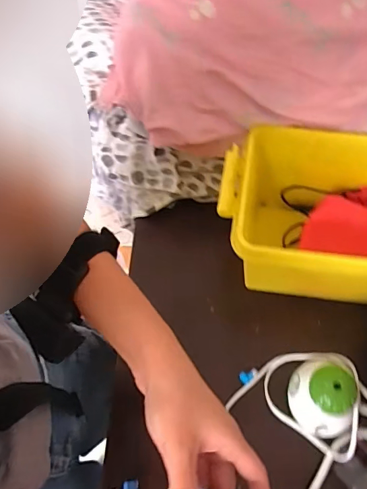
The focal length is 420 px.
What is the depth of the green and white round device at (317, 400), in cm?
50.9
